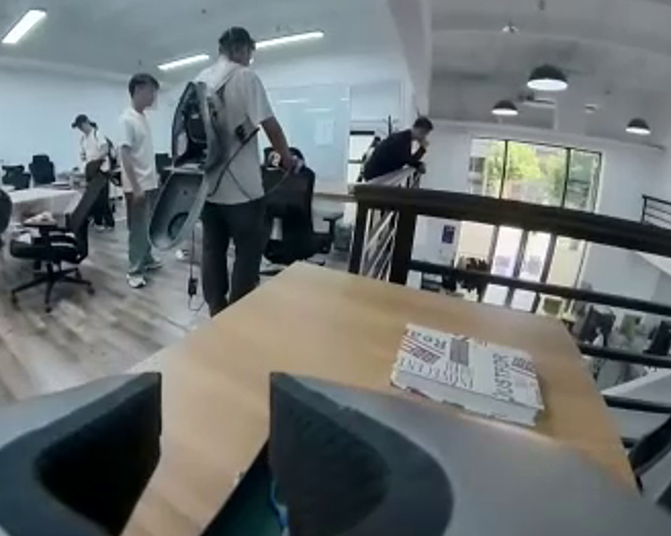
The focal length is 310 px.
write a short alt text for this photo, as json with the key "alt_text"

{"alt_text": "a gripper's view over a wooden table by a black railing, with people standing in an open office behind it"}

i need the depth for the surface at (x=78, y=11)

2.52 m, roughly.

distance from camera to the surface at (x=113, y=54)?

3.93 m from the camera.

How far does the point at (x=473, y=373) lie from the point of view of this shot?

About 0.54 m.

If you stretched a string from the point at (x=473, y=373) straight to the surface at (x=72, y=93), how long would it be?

~6.25 m

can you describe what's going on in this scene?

the gripper is over a wooden table with a thick printed block, maybe a book, lying on it. behind it is a bright office with desks and black chairs, where a few people are standing, one of them wearing a bulky backpack-like device. another person in dark clothes leans on the railing, which overlooks a lower area with tall windows.

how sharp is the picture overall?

a bit soft and blurry

